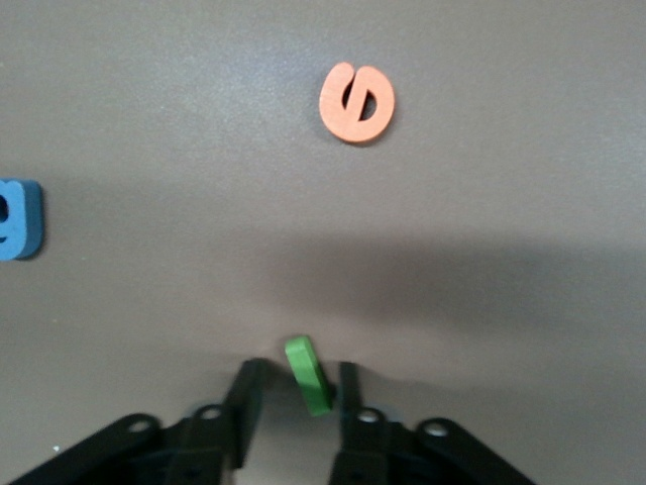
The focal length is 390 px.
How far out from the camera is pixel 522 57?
0.134 m

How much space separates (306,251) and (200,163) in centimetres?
5.3

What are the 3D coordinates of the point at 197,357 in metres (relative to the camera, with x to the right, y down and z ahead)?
(-0.054, 0.047, 0.163)

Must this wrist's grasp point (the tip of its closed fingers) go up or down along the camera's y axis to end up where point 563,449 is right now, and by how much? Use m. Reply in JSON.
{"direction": "down", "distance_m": 0.021}

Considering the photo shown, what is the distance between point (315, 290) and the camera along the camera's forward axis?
0.154m

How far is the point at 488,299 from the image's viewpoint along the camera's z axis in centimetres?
14.7

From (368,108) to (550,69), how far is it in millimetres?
63

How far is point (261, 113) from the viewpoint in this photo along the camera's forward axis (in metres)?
0.146

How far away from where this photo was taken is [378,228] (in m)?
0.148

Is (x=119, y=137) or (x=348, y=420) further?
(x=119, y=137)

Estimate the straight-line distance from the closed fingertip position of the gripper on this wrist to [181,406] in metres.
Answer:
0.053

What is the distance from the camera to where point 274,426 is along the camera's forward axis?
0.164 meters

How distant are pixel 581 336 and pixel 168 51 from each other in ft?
0.620

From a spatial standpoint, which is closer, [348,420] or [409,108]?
[348,420]

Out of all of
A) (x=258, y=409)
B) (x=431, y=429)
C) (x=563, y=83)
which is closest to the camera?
(x=431, y=429)

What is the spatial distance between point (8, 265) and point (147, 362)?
0.239 feet

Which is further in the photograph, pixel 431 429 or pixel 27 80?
pixel 27 80

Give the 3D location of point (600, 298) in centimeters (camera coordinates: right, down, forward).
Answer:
(10.1, 2.0, 14.2)

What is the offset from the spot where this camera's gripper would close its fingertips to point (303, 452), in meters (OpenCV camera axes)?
(0.001, 0.028, 0.001)

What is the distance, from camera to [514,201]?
0.141 m

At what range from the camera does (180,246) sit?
15.7 cm

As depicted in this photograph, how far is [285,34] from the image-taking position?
14.1 cm

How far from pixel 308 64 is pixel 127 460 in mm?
136

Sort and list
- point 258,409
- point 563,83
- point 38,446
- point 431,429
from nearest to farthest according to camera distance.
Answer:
point 431,429, point 563,83, point 258,409, point 38,446

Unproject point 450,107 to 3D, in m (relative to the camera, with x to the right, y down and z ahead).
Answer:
(0.045, -0.049, 0.139)

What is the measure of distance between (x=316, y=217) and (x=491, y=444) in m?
0.114

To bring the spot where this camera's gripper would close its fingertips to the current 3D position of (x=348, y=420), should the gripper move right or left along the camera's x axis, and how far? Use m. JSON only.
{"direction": "right", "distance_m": 0.018}
